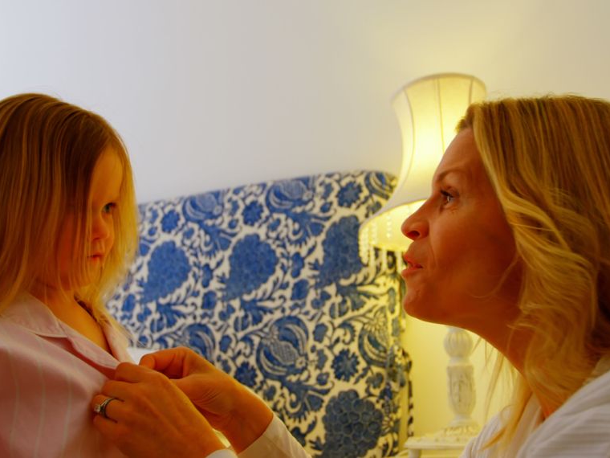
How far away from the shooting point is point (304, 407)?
1932mm

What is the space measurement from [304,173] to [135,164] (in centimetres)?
76

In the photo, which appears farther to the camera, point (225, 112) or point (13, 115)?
point (225, 112)

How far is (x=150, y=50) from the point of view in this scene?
2.72 meters

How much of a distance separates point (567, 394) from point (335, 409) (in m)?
1.24

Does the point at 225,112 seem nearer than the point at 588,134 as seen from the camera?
No

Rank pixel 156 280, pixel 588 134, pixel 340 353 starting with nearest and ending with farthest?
pixel 588 134 < pixel 340 353 < pixel 156 280

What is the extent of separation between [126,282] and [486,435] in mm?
1573

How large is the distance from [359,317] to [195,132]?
101 cm

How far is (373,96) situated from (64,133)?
1353 millimetres

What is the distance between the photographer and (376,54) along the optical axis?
2185 mm

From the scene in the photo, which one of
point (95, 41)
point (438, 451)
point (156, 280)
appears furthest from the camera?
point (95, 41)

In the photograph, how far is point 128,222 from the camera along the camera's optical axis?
110 centimetres

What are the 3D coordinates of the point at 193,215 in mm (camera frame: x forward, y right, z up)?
(2299, -363, 43)

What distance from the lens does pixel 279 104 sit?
7.73 feet

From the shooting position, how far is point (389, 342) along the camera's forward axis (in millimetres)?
1906

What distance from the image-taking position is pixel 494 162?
2.61 feet

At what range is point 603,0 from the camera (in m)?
1.81

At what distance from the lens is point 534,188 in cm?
75

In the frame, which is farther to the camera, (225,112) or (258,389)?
(225,112)

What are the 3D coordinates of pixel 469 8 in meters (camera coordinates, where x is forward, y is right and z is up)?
(2.03, 0.47, 0.62)

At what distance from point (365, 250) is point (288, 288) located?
1.19 ft

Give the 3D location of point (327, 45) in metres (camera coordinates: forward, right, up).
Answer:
(2.29, 0.07, 0.59)
